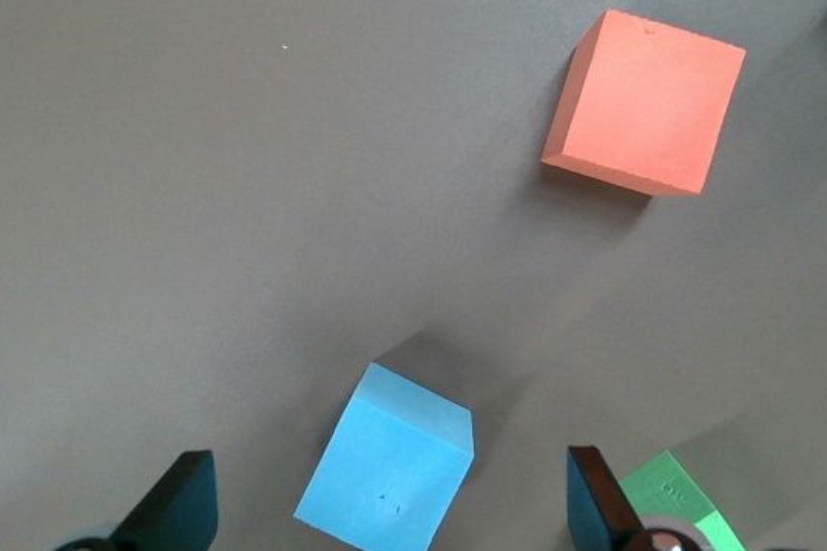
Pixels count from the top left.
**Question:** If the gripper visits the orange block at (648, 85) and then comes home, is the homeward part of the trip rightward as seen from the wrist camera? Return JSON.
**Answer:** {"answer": "no"}

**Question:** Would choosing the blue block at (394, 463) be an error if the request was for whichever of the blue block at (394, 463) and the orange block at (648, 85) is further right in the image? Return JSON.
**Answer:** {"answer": "yes"}

